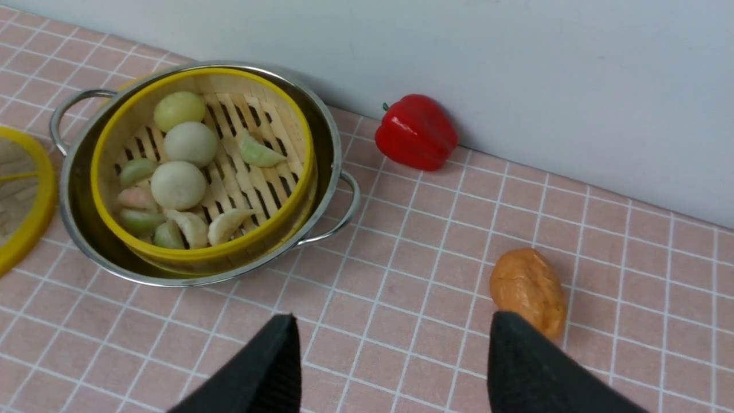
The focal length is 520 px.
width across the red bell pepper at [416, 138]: 93 millimetres
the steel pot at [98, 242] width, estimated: 283 millimetres
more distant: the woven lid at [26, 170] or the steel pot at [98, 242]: The woven lid
